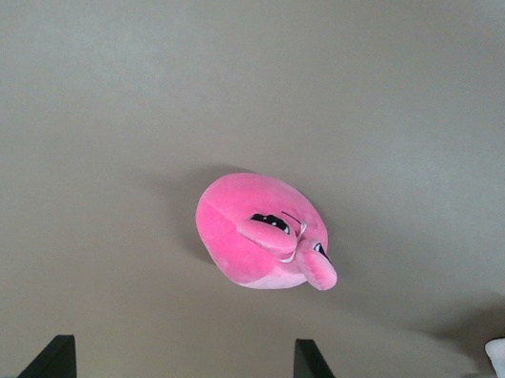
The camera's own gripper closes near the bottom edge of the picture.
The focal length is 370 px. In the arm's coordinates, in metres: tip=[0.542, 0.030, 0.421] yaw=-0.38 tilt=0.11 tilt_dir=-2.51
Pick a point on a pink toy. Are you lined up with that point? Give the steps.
Pink toy: pixel (261, 231)
Spot straight below the gripper: (214, 225)
Offset right in the picture ~ 0.054 m
Offset up in the picture ~ 0.009 m
Picture right, in the arm's axes = (cos(yaw), sin(yaw)) = (cos(-0.38), sin(-0.38)) = (0.929, -0.371)
Picture up, in the arm's axes = (-sin(yaw), cos(yaw)) = (0.371, 0.929)
Move = offset right * picture right + offset up * picture up = 0.054 * (0.929, -0.371) + 0.009 * (0.371, 0.929) = (0.054, -0.012) m
Goal = tip + move = (0.542, 0.030) + (0.054, -0.012) = (0.596, 0.018) m
Length of the move = sqrt(0.054**2 + (-0.012)**2) = 0.055 m
Lined up (within 0.02 m)? 0.055 >= 0.02, so no
